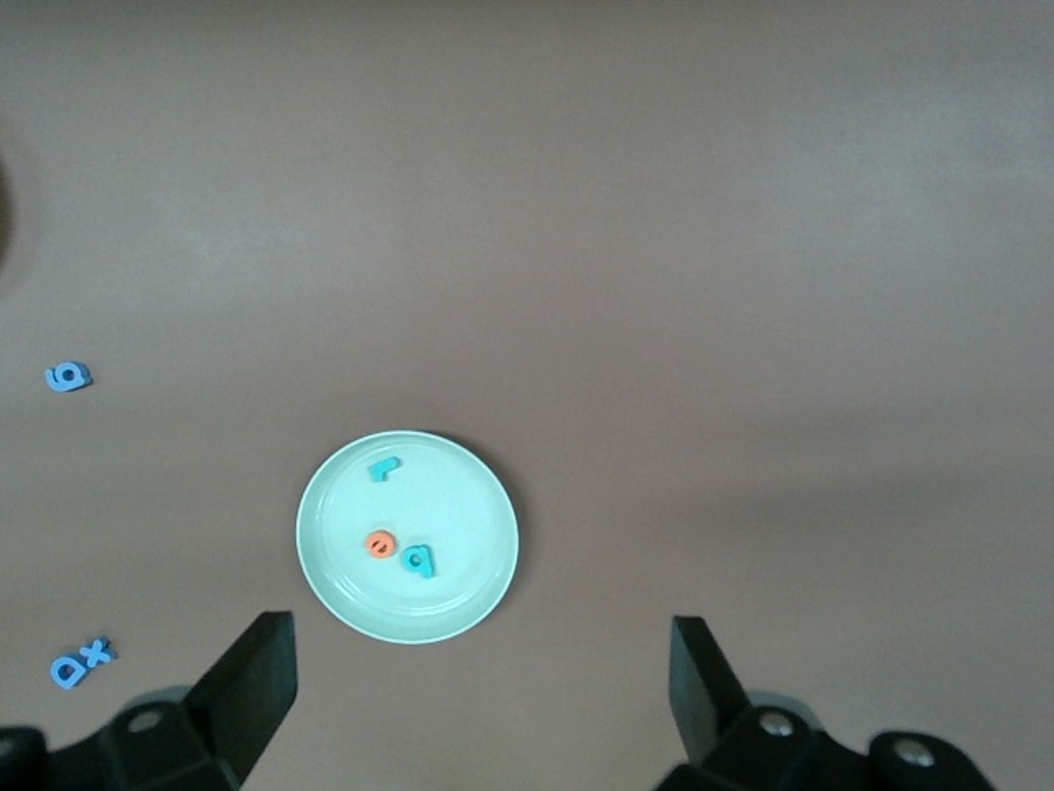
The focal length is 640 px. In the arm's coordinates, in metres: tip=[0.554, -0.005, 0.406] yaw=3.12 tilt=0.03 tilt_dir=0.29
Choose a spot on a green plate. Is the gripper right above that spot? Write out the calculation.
Green plate: at (461, 503)
Going straight down, the gripper lands at: (529, 407)
Error right in the picture ≈ -0.061 m
Error up in the picture ≈ -0.086 m
Picture right, in the arm's axes = (cos(yaw), sin(yaw)) = (cos(3.12), sin(3.12)) = (-1.000, 0.022)
Picture up, in the arm's axes = (-sin(yaw), cos(yaw)) = (-0.022, -1.000)
Move = error right × picture right + error up × picture up = -0.061 × (-1.000, 0.022) + (-0.086) × (-0.022, -1.000) = (0.063, 0.085) m
New position = tip + move = (0.554, -0.005) + (0.063, 0.085) = (0.617, 0.080) m
Length of the move = √(0.063² + 0.085²) = 0.106 m
Lined up (within 0.02 m)? 0.106 ≥ 0.02, so no
